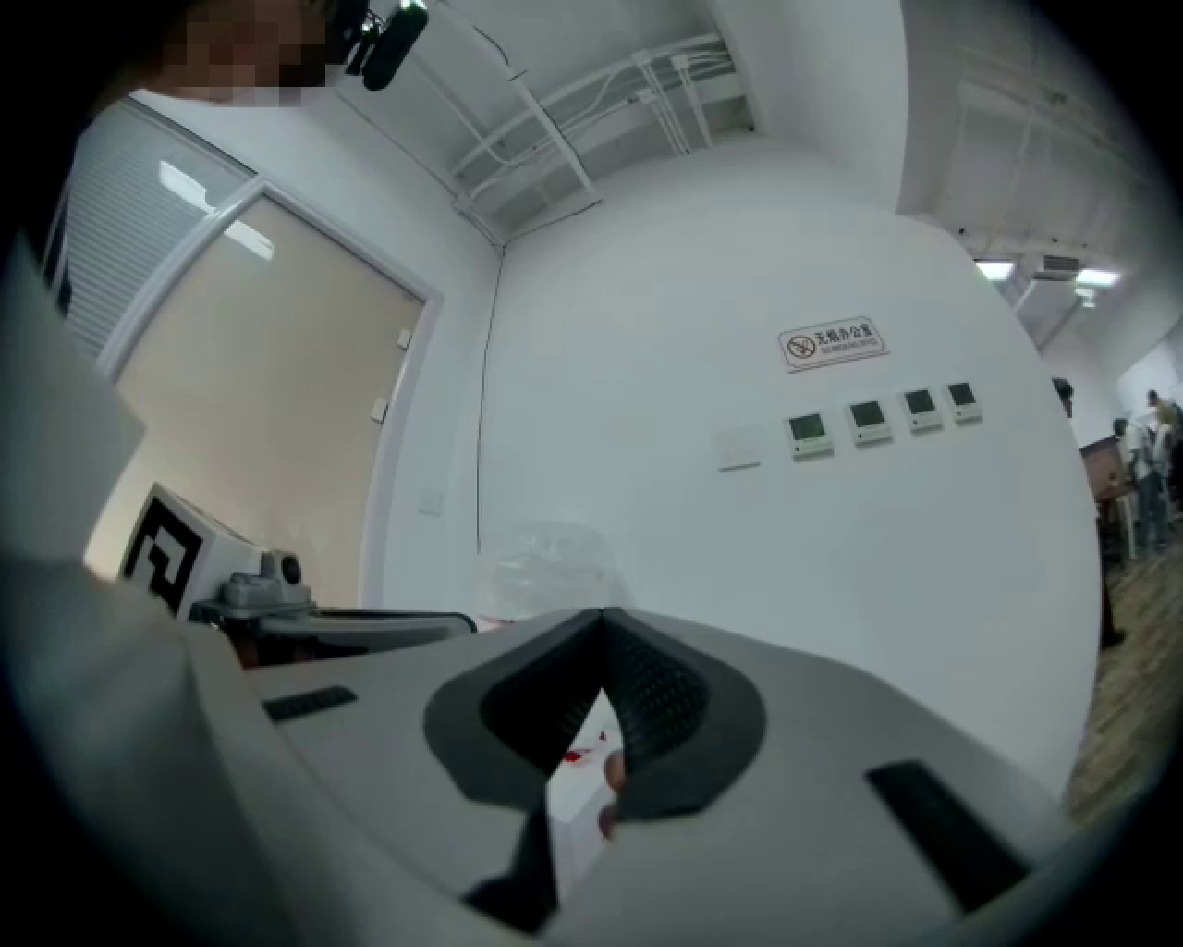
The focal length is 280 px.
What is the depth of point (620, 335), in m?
0.798
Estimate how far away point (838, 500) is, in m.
0.434
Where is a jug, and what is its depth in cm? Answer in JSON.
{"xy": [542, 563], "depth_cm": 42.3}
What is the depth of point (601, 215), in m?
1.096
